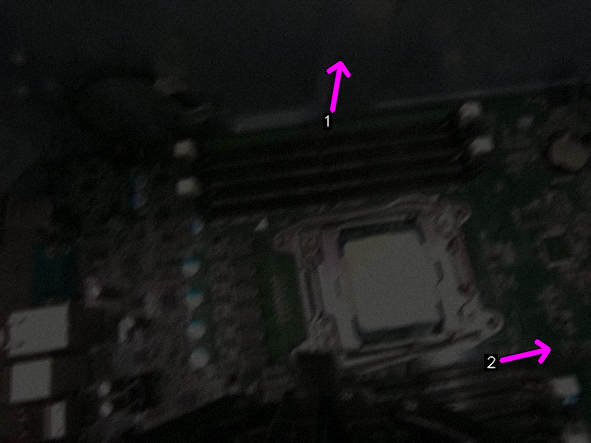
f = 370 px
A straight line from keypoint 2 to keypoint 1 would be 6.6 inches long.
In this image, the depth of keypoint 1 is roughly 6.4 inches.
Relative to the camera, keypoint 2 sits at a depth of 6.8 inches.
